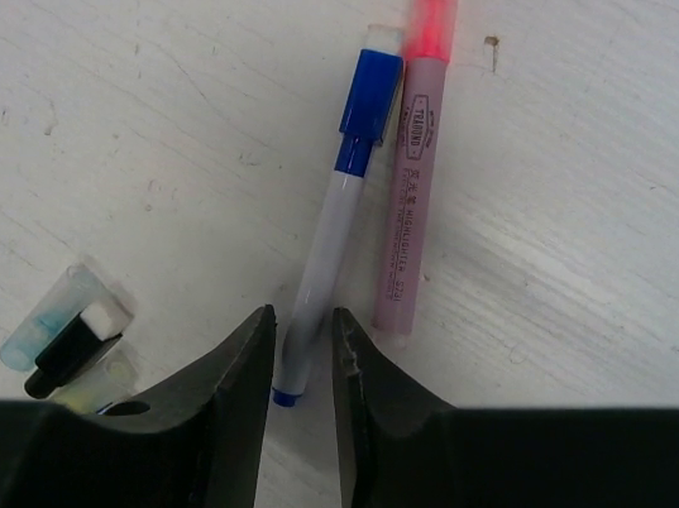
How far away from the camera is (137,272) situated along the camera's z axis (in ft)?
0.519

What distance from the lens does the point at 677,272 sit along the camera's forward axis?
137mm

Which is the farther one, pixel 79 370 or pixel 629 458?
pixel 79 370

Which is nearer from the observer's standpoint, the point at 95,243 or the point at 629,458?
the point at 629,458

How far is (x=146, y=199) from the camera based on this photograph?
0.513 feet

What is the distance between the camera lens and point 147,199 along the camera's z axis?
0.513ft

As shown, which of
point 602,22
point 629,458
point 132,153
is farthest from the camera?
point 132,153

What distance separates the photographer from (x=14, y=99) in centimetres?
16.1

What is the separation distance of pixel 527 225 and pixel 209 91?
10.3 centimetres

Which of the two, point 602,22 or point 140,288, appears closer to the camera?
point 602,22

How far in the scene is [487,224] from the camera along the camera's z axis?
0.143 m

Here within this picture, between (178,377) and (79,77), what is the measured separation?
11.7 cm

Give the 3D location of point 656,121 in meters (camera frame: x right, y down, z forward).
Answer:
(0.085, -0.036, 0.136)

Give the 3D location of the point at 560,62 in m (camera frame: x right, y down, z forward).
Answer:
(0.061, -0.052, 0.138)

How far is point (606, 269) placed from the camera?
0.140 meters

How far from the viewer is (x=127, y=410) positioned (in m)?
0.073

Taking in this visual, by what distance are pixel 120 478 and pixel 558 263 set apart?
0.127 meters

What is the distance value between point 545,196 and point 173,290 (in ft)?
0.379

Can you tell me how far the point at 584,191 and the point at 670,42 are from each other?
0.044 metres

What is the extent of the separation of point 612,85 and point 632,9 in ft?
0.066

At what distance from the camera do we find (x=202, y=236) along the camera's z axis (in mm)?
155

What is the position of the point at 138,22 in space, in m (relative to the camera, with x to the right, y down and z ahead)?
(-0.063, -0.073, 0.153)

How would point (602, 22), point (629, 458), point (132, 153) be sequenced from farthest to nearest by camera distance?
point (132, 153) > point (602, 22) > point (629, 458)
